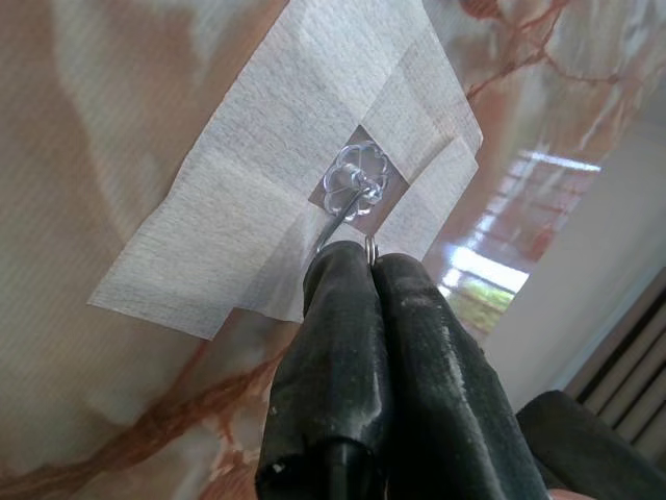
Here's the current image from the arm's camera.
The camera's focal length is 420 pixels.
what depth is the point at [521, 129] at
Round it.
7 inches.
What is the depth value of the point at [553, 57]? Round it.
7 inches.
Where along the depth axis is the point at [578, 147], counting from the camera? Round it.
9 inches.
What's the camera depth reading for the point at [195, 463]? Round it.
5 inches.
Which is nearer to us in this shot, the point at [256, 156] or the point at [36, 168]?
The point at [36, 168].
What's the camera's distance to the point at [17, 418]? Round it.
3 inches.
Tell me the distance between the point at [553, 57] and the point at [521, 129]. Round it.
1 inch.
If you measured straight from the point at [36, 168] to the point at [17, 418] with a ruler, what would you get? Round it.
2 inches.
